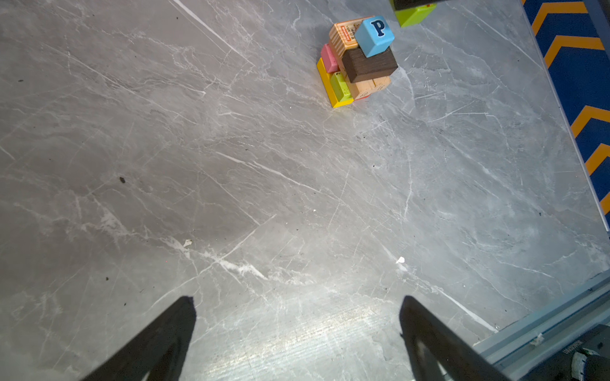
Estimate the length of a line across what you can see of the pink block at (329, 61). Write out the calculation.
True size ≈ 3.3 cm
Endpoints: (324, 45), (333, 72)
Apparent size = √((333 - 324)² + (72 - 45)²) = 28 px
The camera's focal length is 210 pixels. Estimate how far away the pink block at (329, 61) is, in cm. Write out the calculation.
Distance = focal length × true size / apparent size = 210 × 3.3 / 28 = 24.8 cm
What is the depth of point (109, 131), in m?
0.209
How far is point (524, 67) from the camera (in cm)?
42.9
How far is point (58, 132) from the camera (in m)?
0.198
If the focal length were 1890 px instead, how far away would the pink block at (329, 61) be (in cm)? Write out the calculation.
Distance = focal length × true size / apparent size = 1890 × 3.3 / 28 = 222.8 cm
